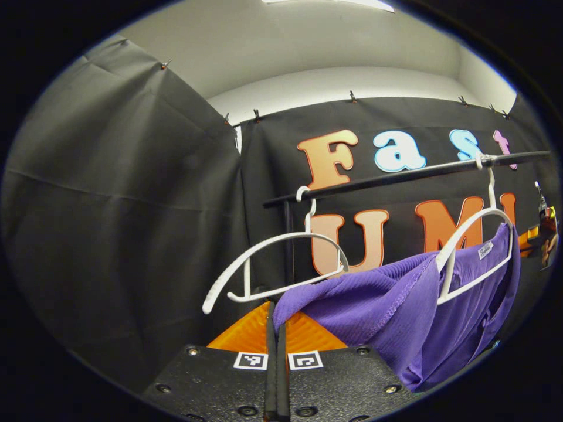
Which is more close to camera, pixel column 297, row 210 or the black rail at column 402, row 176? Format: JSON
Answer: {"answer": "black rail at column 402, row 176"}
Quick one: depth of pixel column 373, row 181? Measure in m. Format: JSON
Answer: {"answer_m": 0.245}
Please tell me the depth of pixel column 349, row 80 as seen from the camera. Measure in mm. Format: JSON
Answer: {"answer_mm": 1549}
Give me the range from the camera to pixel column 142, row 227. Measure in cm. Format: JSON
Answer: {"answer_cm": 33.8}
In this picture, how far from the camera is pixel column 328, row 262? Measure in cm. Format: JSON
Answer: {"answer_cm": 66.9}
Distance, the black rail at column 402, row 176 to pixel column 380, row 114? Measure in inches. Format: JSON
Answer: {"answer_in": 28.6}
